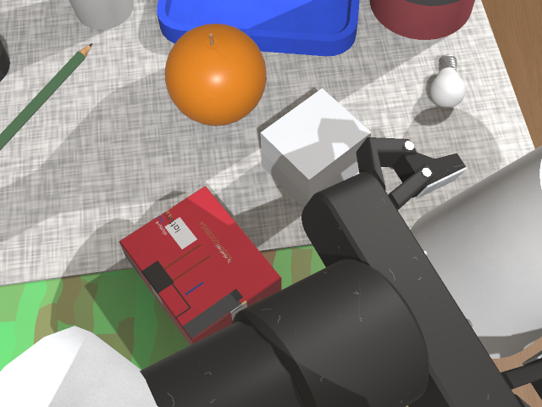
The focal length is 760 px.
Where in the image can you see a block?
[312, 147]

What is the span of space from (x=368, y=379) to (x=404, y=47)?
405 mm

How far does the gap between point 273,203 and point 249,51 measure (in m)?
0.112

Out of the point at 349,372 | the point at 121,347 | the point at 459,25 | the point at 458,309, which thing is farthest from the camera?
the point at 459,25

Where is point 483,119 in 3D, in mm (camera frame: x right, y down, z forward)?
(166, -65, 594)

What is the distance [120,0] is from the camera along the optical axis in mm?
624

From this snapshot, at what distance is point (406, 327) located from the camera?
0.290 m

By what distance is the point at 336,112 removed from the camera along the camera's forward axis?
1.784 feet

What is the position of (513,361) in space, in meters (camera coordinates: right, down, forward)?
(0.389, 0.253, 1.224)

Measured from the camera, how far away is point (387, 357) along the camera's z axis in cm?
28.5

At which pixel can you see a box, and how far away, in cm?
(200, 265), 50.8 cm

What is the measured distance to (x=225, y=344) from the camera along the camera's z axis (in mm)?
282

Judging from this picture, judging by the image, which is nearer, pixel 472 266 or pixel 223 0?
pixel 472 266

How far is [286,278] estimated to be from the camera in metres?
0.534

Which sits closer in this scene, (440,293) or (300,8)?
(440,293)

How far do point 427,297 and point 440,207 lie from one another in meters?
0.088

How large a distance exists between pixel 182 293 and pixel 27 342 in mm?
113

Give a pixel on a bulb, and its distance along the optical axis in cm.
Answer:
(447,84), 57.8 cm

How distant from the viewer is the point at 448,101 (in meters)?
0.582

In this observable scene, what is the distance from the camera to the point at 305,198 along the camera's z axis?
0.545m
